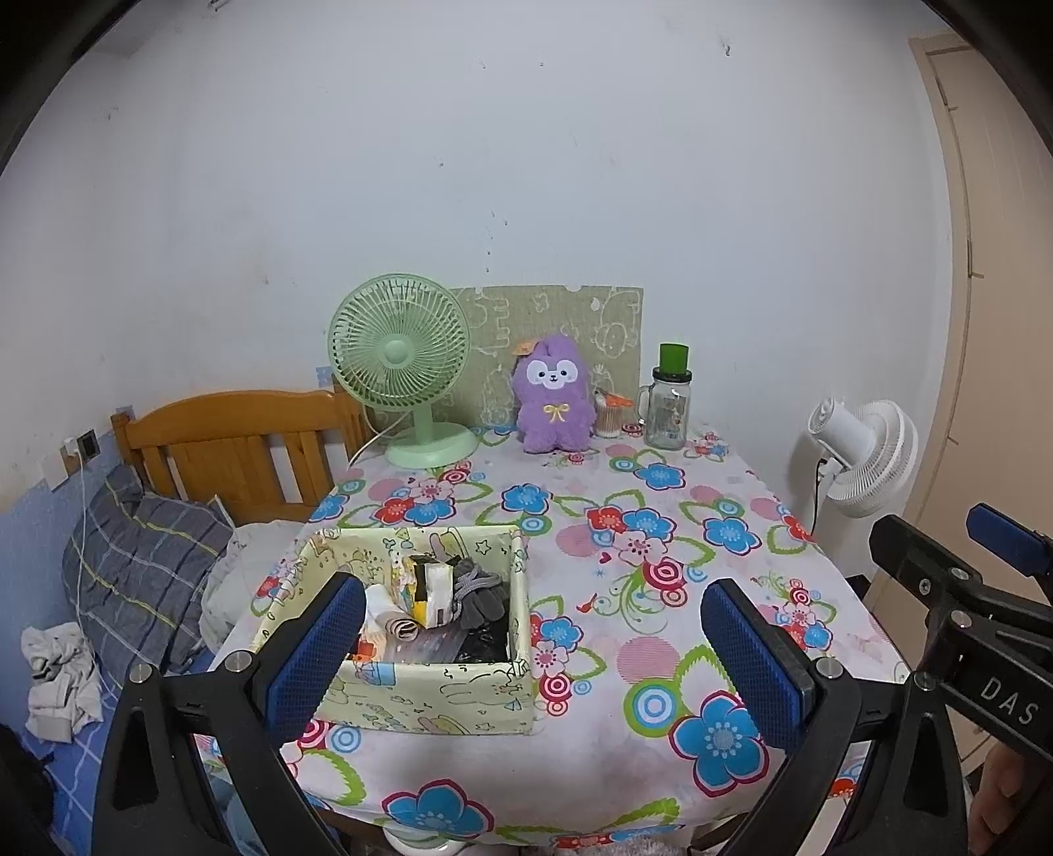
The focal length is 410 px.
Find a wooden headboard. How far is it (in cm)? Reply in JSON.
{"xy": [214, 438], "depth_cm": 80.2}
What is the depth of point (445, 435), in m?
0.75
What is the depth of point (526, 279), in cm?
72.7
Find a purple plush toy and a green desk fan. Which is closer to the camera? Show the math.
Purple plush toy: pixel (550, 382), depth ≈ 71.0 cm
Green desk fan: pixel (400, 343), depth ≈ 54.2 cm
Compare the depths: 54.2 < 71.0
Closer to the camera: green desk fan
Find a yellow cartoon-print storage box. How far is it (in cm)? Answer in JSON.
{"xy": [389, 696], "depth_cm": 22.6}
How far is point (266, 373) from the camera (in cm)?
77.5
